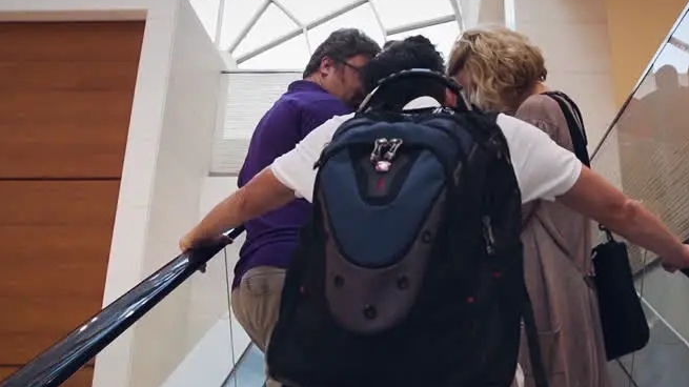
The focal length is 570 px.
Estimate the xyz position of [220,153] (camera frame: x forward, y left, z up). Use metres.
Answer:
(7.14, 1.39, 0.46)

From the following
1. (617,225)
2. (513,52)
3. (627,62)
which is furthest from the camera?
(627,62)

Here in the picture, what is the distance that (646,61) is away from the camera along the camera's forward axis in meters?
7.97

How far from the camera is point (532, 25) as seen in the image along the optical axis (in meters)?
5.61

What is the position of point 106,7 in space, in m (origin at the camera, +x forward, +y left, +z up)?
(5.92, 2.15, 1.72)

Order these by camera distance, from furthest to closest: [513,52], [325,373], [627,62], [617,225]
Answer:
[627,62], [513,52], [617,225], [325,373]

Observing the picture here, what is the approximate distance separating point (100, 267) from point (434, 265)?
4701 mm

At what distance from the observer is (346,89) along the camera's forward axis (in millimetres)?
1967

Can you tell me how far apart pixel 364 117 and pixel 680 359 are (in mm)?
1800

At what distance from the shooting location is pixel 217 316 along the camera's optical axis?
2.68m

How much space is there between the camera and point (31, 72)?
19.2 feet

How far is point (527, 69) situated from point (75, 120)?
4.85 meters

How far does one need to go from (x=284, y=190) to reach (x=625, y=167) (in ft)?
8.80

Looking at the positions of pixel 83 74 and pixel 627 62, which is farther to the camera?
pixel 627 62

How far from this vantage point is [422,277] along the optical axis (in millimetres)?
906

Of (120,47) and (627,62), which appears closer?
(120,47)

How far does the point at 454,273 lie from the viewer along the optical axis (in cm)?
93

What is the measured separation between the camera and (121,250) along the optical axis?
5.06m

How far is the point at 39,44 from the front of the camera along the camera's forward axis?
19.6 ft

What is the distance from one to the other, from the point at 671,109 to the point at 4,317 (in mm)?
5130

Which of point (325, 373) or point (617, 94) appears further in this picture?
point (617, 94)

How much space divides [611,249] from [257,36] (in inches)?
534

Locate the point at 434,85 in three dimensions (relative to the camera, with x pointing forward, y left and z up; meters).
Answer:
(1.24, -0.20, 0.23)
